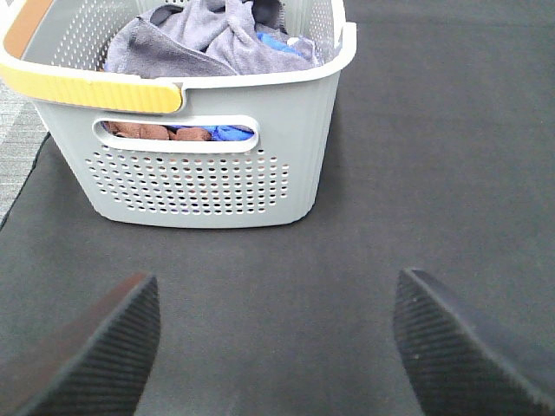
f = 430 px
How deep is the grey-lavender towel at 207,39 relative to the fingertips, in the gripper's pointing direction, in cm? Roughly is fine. 43 cm
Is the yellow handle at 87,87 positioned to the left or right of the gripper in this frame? Left
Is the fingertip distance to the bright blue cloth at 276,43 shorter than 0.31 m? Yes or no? No
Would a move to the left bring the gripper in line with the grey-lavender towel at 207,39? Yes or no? Yes
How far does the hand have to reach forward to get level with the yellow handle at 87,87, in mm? 182 mm
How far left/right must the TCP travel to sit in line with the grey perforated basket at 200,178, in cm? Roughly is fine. Left by 6 cm
